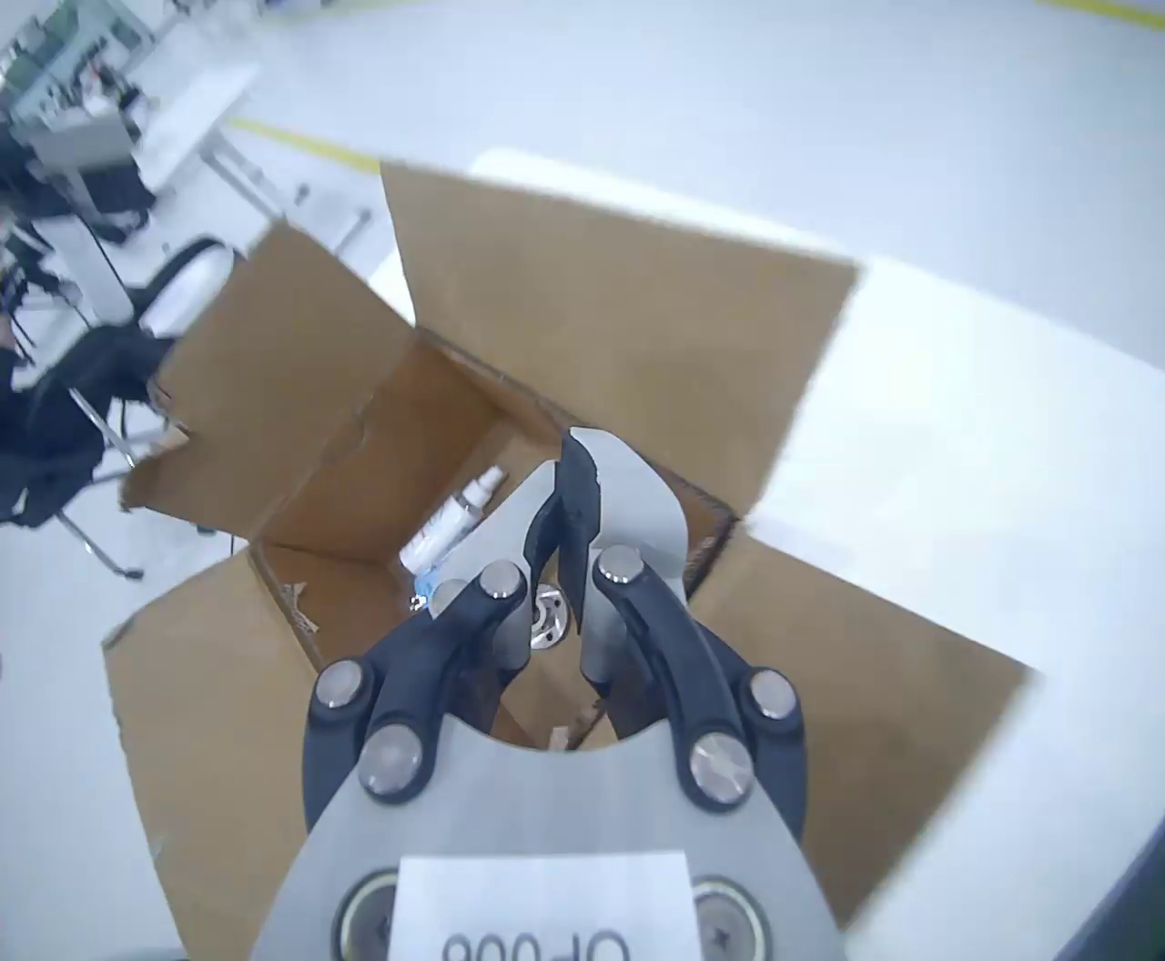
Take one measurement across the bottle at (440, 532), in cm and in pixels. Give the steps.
Real span ~ 13.6 cm
Endpoints: (405, 568), (503, 470)
Apparent span = sqrt((503 - 405)**2 + (568 - 470)**2) = 139 px
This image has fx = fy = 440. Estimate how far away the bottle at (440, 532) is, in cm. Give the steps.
Distance from the camera = focal length * real span / apparent span = 440 * 13.6 / 139 = 43.1 cm
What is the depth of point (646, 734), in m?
0.061
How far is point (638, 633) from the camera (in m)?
0.078
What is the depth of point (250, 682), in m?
0.280
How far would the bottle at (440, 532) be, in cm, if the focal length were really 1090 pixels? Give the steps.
Distance from the camera = focal length * real span / apparent span = 1090 * 13.6 / 139 = 106.6 cm
